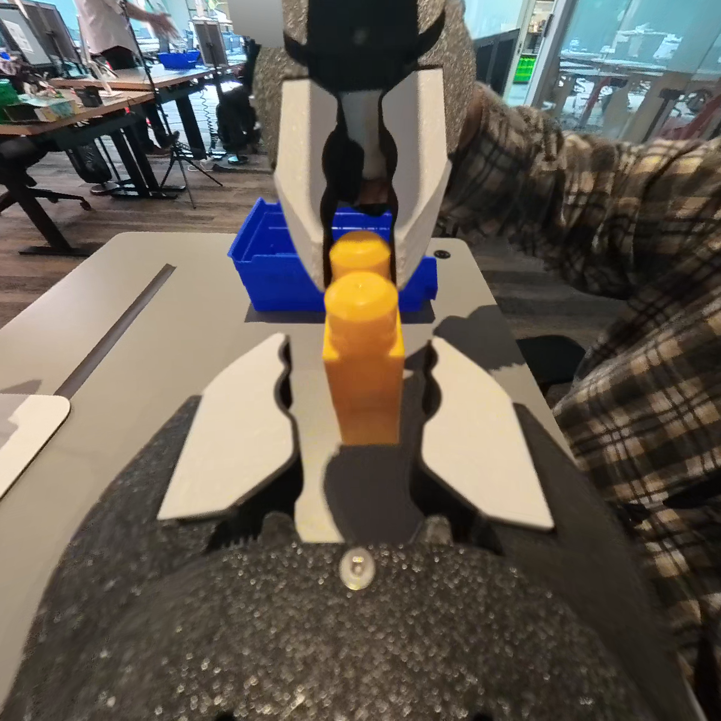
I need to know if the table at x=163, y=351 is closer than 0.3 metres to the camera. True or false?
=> false
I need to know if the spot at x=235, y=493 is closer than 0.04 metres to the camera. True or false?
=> false
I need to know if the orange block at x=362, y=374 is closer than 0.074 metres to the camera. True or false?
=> false
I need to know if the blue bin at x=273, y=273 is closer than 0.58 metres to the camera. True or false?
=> true
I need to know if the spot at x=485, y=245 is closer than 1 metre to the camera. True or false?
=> false
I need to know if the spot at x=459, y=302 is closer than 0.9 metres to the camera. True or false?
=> true
